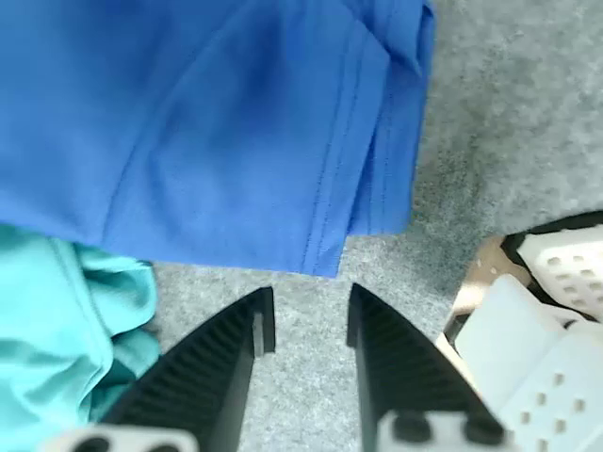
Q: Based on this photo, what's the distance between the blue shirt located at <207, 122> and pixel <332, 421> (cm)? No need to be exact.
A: 18
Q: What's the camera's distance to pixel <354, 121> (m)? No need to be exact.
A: 0.16
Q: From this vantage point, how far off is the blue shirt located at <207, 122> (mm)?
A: 163
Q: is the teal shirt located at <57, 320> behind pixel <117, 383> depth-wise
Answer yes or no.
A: No
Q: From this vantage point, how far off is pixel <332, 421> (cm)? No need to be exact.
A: 24
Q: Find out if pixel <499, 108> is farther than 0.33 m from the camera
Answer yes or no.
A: No
